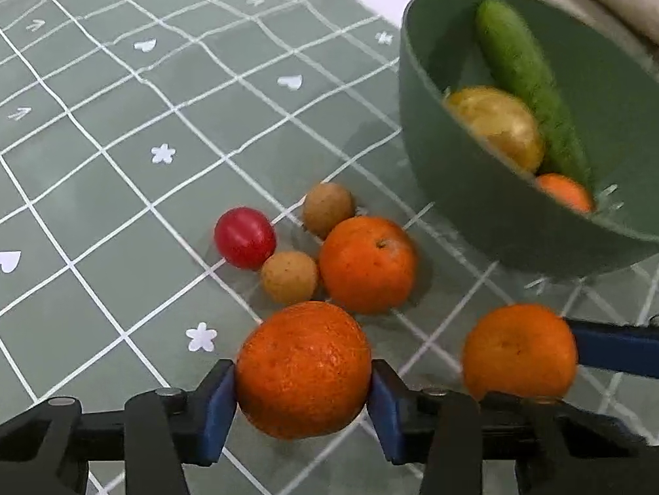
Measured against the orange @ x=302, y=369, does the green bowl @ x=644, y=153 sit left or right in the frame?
right

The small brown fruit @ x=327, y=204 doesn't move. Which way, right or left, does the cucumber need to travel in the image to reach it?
left

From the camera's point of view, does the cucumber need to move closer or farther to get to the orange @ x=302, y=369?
closer

